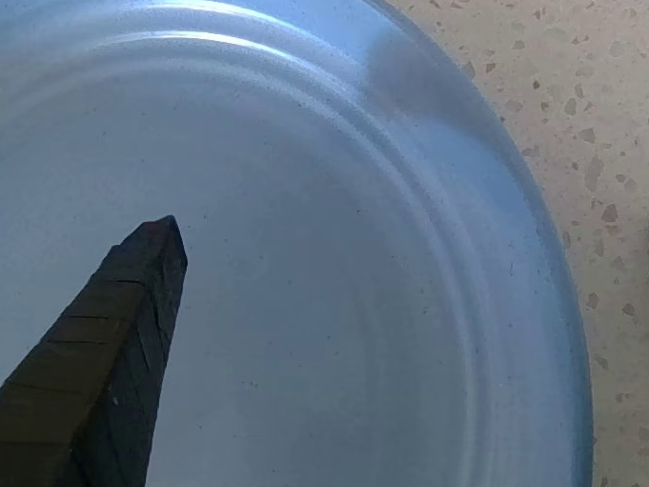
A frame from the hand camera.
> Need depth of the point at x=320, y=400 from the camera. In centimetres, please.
That's 13.3 centimetres.
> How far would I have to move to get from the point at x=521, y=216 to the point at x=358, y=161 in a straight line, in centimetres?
Around 4.0 centimetres, point to point.
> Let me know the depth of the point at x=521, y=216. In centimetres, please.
11.1 centimetres or so.
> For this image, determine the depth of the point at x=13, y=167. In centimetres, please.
I'd say 16.2 centimetres.
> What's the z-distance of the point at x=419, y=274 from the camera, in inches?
The depth is 5.0 inches.
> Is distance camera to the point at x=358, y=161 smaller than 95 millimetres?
No.
